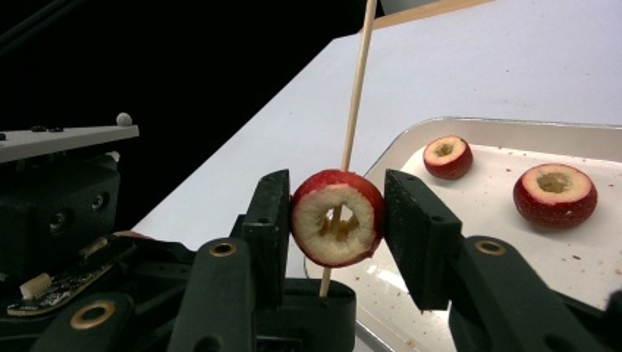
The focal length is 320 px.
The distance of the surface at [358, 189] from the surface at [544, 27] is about 29.9 cm.
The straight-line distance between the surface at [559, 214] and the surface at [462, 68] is 19.7 cm.
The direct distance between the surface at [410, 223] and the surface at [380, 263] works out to 12.4 cm.
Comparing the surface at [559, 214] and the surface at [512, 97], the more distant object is the surface at [512, 97].
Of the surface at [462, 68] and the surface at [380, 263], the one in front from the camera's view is the surface at [380, 263].
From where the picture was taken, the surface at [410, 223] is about 7.7 cm away.
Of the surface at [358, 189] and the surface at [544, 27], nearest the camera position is the surface at [358, 189].
